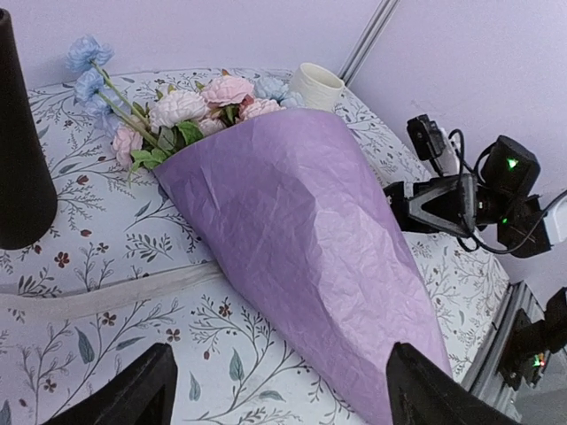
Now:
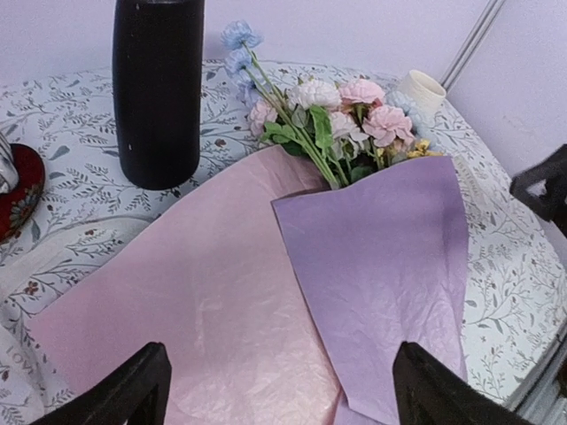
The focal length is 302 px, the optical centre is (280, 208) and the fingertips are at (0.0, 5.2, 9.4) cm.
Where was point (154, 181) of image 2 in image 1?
[11, 239]
